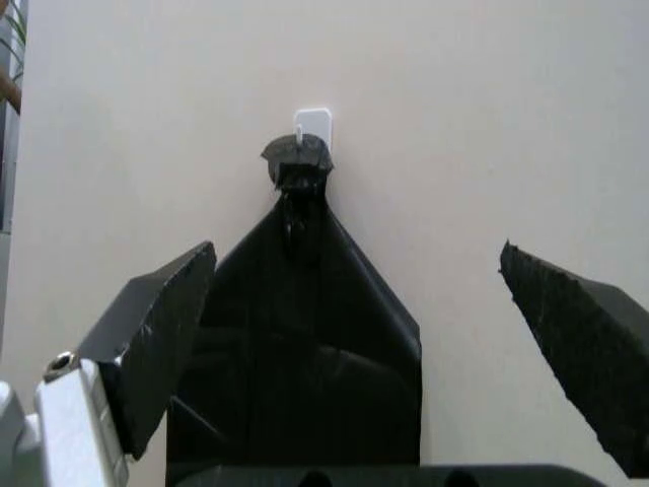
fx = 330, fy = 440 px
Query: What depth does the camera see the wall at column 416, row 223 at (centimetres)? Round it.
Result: 35
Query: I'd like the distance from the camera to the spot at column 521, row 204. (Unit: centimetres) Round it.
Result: 32
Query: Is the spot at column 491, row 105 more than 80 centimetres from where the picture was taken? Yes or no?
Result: No.
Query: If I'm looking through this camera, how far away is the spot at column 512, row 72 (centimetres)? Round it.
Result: 33
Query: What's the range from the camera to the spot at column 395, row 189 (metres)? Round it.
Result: 0.36
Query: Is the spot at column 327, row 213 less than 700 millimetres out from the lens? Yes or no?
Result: Yes.
